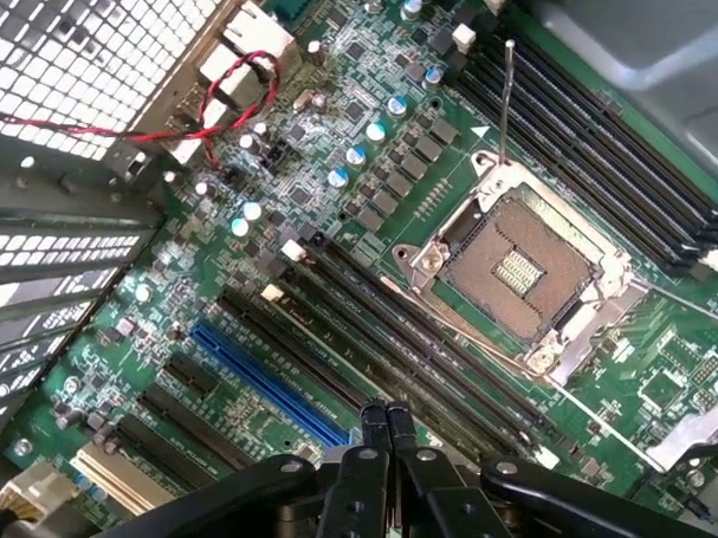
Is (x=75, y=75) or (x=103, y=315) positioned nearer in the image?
(x=75, y=75)

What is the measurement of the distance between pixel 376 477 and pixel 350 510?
0.01m

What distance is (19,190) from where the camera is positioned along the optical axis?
0.13 meters

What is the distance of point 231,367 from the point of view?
0.699ft

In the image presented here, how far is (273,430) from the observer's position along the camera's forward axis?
0.739 feet

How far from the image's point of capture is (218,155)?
0.709ft

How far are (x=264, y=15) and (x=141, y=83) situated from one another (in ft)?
0.18

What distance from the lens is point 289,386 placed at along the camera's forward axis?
8.80 inches

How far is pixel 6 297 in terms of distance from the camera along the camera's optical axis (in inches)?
5.91

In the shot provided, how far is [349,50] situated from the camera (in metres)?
0.21

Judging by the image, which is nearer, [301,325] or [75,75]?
[75,75]

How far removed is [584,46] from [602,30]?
0.52 inches

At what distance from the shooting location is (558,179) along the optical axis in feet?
0.71

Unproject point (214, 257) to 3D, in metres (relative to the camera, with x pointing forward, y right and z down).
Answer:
(0.220, -0.068, -0.006)

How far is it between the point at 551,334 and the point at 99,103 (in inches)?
8.19

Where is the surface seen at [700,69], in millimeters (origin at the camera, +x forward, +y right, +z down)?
(175, 126, -74)

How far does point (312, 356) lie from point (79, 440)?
126 mm

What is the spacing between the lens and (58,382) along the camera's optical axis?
0.22 m

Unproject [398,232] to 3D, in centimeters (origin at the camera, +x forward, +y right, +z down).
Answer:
(21.8, 1.8, -1.7)

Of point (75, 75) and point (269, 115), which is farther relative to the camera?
point (269, 115)

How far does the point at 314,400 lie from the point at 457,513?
0.15 meters
